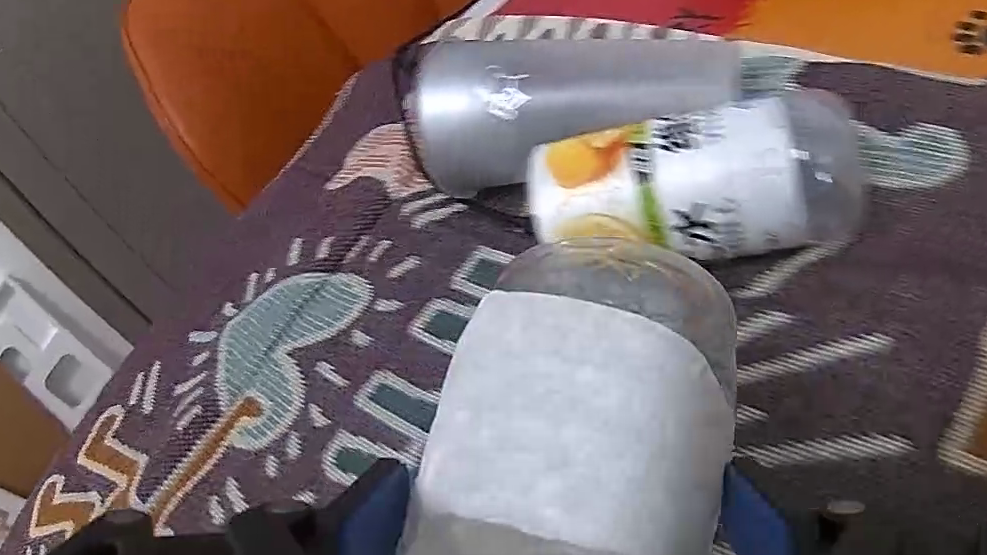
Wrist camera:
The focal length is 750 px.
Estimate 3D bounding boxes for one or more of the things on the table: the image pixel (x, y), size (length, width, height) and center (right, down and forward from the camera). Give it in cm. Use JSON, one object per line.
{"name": "clear plastic bottle", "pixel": [784, 170], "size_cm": [12.9, 4.3, 5.9], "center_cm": [8.3, -2.8, 28.3]}

